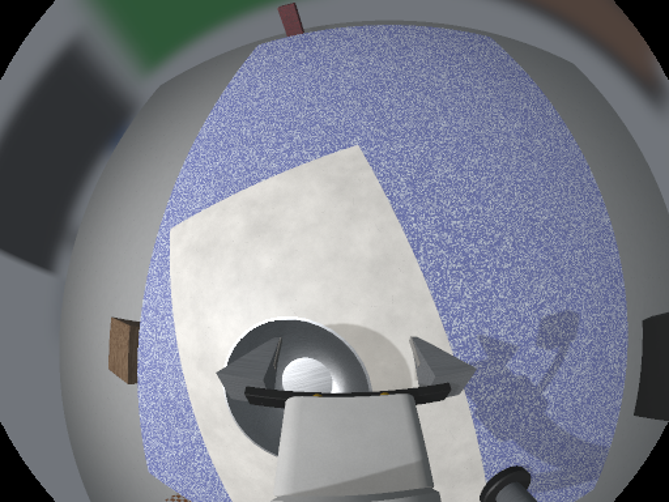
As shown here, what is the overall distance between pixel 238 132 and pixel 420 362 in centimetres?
58.1

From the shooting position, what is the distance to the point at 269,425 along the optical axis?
0.240 metres

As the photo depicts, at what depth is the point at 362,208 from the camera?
14.01 inches

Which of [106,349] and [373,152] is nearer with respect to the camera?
[373,152]

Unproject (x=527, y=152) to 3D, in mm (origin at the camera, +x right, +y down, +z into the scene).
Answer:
(403, -206, 340)

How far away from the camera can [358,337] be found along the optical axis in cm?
29.5

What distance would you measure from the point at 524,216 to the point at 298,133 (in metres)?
0.461

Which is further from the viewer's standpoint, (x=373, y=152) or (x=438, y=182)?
(x=373, y=152)

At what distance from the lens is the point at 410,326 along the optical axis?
11.33 inches

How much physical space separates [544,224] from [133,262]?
2.550 m

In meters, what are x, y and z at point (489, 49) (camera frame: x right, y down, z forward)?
(0.580, -0.757, 0.498)

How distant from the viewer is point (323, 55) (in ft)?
1.859

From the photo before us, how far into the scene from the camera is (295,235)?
1.182 ft

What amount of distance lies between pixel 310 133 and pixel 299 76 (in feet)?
0.928

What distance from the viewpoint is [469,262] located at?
0.987 ft

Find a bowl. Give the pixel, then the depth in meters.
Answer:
(297, 370), 0.289 meters

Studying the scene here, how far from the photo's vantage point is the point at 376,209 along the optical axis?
0.351m

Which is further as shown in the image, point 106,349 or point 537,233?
point 106,349
